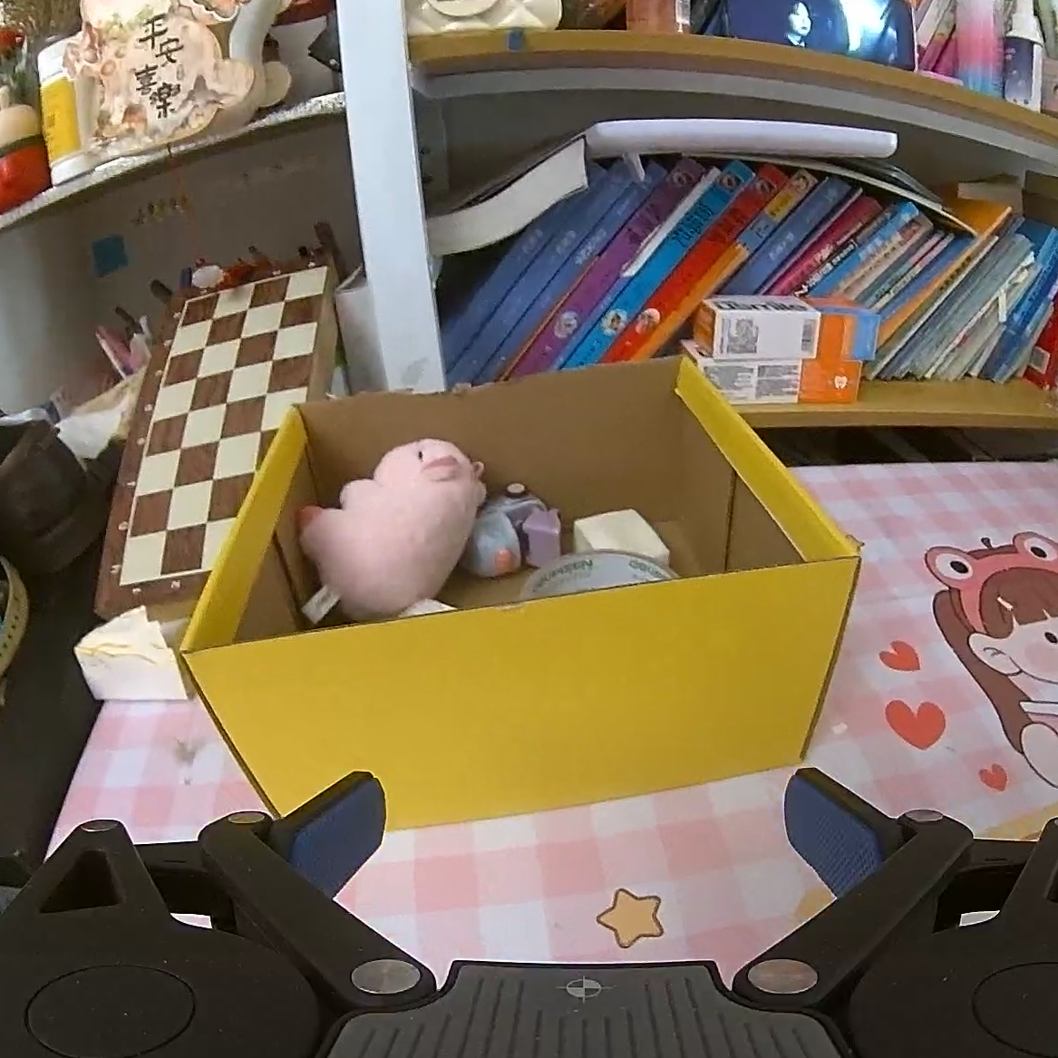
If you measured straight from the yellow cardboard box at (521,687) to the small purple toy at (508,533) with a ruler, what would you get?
17.2 centimeters

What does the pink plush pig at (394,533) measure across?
7.3 centimeters

